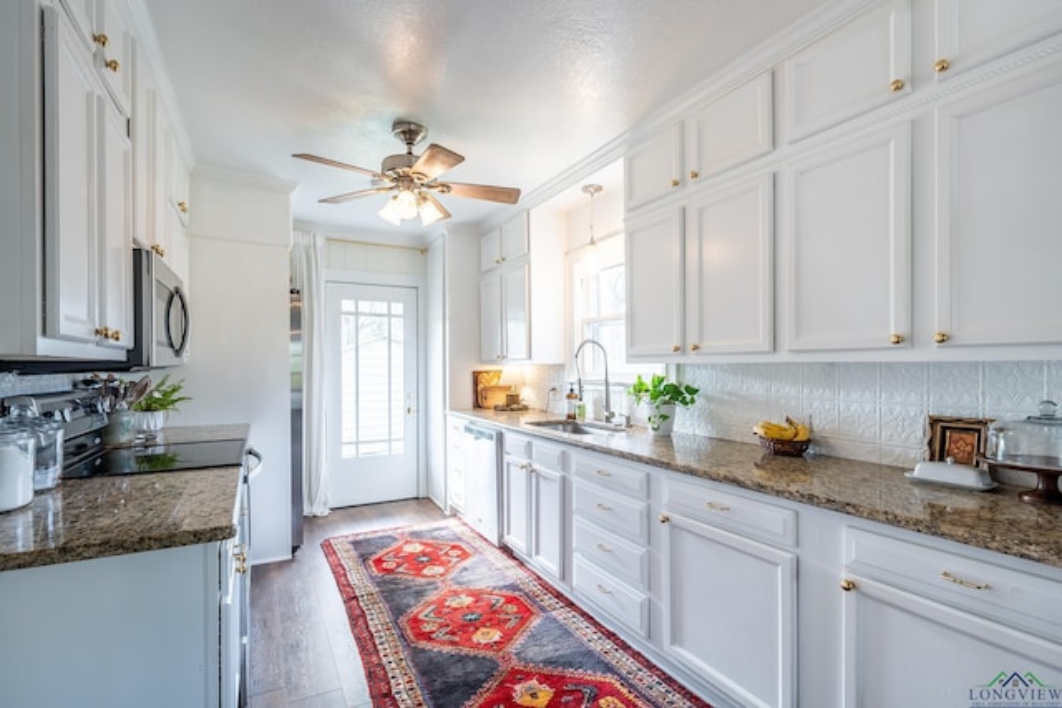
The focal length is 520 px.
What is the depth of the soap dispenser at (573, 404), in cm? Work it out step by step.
Opposite edges: (571, 383), (572, 420)
True size ≈ 25.5 cm
Size in the image = √((572 - 571)² + (420 - 383)²) = 37 px
Distance = focal length × true size / size in the image = 520 × 25.5 / 37 = 358.4 cm
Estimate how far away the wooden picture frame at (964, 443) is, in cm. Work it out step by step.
Opposite edges: (926, 421), (993, 421)
True size ≈ 21.2 cm
Size in the image = 993 - 926 = 67 px
Distance = focal length × true size / size in the image = 520 × 21.2 / 67 = 164.5 cm
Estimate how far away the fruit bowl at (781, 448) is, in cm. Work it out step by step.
Opposite edges: (759, 443), (809, 446)
True size ≈ 20.0 cm
Size in the image = √((809 - 759)² + (446 - 443)²) = 50 px
Distance = focal length × true size / size in the image = 520 × 20.0 / 50 = 208.0 cm
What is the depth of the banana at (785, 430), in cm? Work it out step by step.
Opposite edges: (753, 430), (810, 429)
True size ≈ 23.0 cm
Size in the image = √((810 - 753)² + (430 - 429)²) = 57 px
Distance = focal length × true size / size in the image = 520 × 23.0 / 57 = 209.8 cm
